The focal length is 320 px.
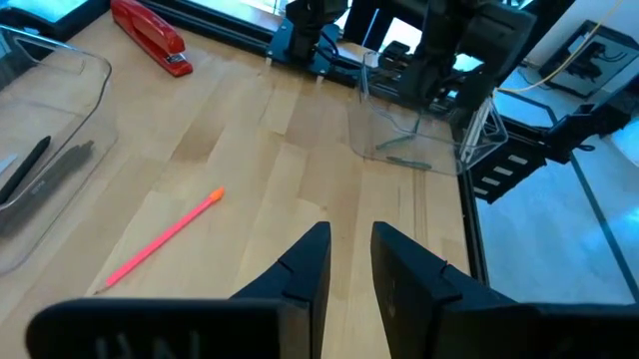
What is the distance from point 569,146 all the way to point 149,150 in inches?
32.46

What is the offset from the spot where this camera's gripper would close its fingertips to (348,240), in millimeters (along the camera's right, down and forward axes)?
(28, 64, 353)

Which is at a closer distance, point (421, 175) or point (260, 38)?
point (421, 175)

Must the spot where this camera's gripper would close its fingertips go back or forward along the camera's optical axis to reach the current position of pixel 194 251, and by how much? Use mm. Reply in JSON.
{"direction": "forward", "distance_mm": 283}

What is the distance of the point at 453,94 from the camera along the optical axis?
0.51 metres

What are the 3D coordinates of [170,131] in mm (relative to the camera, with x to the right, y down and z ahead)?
(-230, -78, 486)

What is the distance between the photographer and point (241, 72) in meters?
0.61

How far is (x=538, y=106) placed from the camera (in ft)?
9.28

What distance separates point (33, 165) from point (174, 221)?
0.18 metres

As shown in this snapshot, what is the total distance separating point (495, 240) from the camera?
5.527 ft

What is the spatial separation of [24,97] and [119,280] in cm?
31.3

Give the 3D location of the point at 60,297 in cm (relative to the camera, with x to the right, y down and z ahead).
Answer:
(-26.8, 11.7, 32.7)

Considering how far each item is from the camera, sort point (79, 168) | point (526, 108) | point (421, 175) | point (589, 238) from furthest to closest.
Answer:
point (526, 108) → point (589, 238) → point (421, 175) → point (79, 168)

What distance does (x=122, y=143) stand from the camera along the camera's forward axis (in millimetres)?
450

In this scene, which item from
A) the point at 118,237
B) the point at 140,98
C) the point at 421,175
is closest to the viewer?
the point at 118,237

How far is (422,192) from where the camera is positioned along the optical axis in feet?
1.84

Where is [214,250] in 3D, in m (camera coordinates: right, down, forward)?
(-0.134, 0.084, 0.400)

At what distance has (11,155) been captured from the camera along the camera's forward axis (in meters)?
0.40

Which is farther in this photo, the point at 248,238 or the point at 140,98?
the point at 140,98

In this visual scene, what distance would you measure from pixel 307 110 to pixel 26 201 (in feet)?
1.38

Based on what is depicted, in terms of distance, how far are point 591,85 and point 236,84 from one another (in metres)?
3.89

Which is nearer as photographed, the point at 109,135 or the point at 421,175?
the point at 109,135

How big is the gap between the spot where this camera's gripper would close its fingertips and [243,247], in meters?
0.33

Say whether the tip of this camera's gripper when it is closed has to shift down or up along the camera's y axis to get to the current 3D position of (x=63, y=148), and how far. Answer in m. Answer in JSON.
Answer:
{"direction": "up", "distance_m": 0.056}

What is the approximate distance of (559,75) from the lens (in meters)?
3.24

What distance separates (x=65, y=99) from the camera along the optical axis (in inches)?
18.27

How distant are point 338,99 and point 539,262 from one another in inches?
64.26
